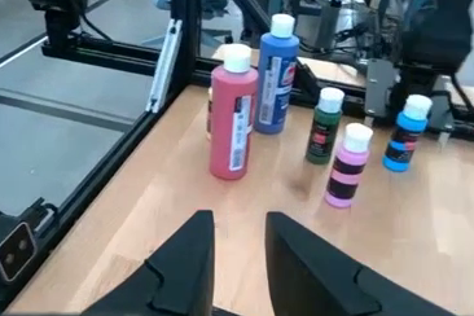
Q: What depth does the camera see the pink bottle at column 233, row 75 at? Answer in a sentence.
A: The depth of the pink bottle at column 233, row 75 is 45.1 cm.
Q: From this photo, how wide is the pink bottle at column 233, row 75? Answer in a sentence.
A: The estimated width of the pink bottle at column 233, row 75 is 4.4 cm.
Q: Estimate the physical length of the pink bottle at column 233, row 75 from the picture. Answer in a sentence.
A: The object referred to as the pink bottle at column 233, row 75 is roughly 16.3 cm long.
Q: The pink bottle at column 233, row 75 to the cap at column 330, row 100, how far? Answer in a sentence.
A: The straight-line distance between the pink bottle at column 233, row 75 and the cap at column 330, row 100 is 13.4 cm.
